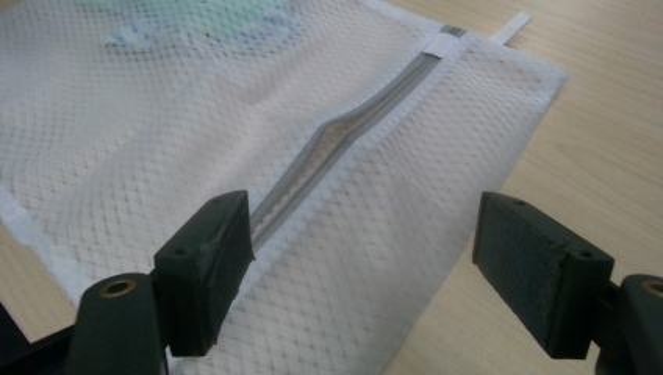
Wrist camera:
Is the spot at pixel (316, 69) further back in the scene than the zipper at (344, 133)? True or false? True.
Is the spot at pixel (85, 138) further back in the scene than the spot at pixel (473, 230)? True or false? True.
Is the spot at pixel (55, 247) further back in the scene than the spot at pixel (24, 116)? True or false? False.
